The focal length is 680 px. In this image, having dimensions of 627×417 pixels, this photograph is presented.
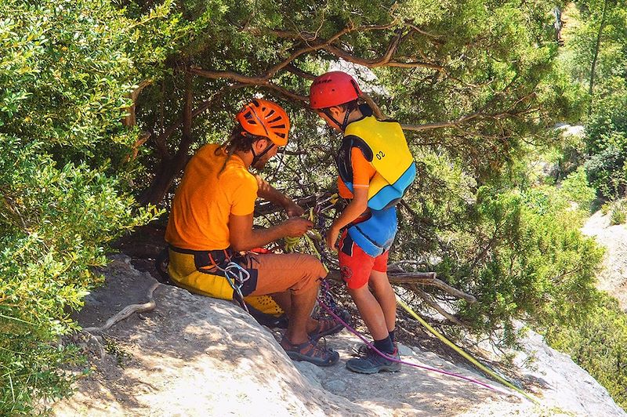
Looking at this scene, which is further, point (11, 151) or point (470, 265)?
point (470, 265)

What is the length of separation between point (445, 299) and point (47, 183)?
519 centimetres

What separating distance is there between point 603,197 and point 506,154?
86.1 feet

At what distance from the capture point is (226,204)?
4.79 metres

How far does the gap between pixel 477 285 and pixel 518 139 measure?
1551 mm

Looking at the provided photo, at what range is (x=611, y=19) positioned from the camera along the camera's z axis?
104 ft

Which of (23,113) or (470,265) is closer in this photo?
(23,113)

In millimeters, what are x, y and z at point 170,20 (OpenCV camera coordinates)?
(-793, -1041, 3760)

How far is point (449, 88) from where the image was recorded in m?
6.81

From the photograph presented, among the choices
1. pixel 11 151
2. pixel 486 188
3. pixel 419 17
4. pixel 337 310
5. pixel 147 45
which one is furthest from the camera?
pixel 486 188

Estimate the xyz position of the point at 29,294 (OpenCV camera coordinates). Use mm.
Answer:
(-1046, 316, 2494)

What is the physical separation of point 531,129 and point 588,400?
10.5 ft

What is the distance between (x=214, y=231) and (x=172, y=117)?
6.49ft

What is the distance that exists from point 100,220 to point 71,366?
859mm

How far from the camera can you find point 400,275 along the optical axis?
6.69 metres

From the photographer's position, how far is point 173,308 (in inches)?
178

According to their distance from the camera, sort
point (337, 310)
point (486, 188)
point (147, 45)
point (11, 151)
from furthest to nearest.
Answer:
point (486, 188), point (337, 310), point (147, 45), point (11, 151)

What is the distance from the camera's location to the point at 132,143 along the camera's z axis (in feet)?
12.7

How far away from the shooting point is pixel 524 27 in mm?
5770

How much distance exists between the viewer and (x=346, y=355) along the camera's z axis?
5770 mm

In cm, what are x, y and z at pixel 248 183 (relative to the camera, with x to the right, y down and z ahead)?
(-46, -18, 477)

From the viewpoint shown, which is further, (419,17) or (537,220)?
(537,220)

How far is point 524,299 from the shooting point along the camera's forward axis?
673 centimetres
